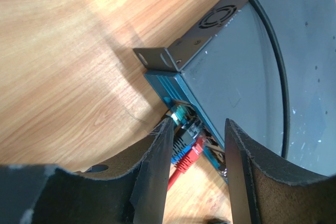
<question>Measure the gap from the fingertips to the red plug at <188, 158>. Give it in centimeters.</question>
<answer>I'd put it at 7.0 cm.</answer>
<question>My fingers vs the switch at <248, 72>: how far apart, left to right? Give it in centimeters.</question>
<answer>4.4 cm to the right, more or less.</answer>
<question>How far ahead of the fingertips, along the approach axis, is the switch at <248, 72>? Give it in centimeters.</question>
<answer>7.2 cm more.</answer>
